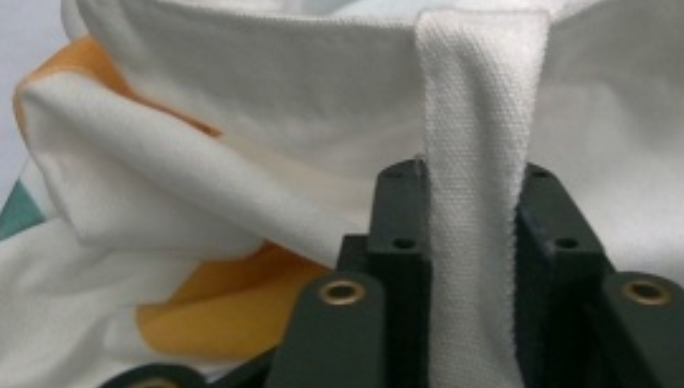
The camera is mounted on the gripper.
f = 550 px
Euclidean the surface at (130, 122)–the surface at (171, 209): 3.5 cm
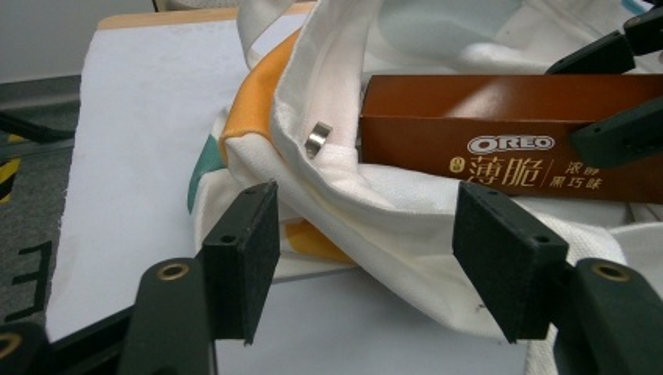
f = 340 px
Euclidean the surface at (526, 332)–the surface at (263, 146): 11.3 cm
